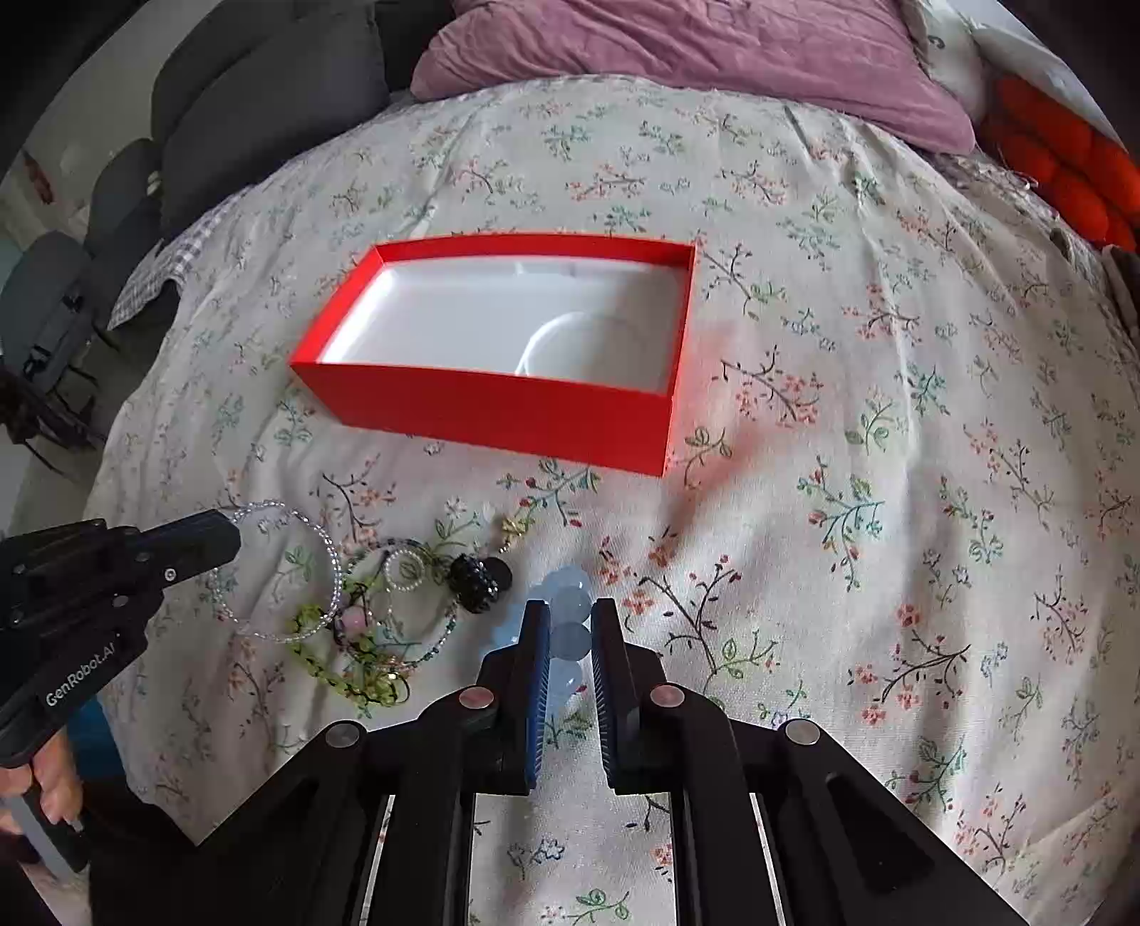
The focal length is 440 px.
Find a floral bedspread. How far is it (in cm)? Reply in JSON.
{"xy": [884, 538], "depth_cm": 15.8}
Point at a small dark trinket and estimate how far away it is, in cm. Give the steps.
Pixel: (477, 583)
Edge pixels: (456, 557), (497, 599)
Apparent size = √((497 − 456)² + (599 − 557)²) = 59 px
Actual size ≈ 2.3 cm
Depth = focal length × actual size / apparent size = 440 × 2.3 / 59 = 17.2 cm
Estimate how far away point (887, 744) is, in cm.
12.3
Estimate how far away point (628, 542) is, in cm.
17.5
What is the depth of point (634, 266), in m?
0.184
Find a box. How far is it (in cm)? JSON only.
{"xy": [543, 345], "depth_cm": 18.4}
